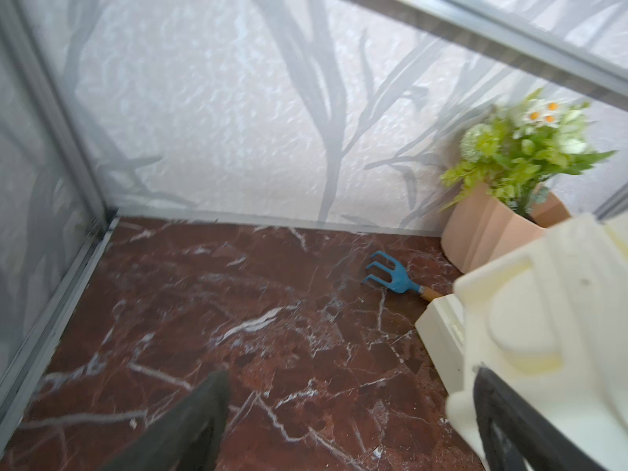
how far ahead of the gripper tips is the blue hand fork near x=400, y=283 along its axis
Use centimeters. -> Approx. 34.0 centimeters
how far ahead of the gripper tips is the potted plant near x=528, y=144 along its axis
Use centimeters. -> Approx. 34.1 centimeters
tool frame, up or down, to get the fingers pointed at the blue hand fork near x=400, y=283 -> Down
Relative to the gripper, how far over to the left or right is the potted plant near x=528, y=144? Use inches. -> 10.4 inches to the right
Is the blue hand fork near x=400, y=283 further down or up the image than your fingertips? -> Up
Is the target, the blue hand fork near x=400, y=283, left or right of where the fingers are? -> Right
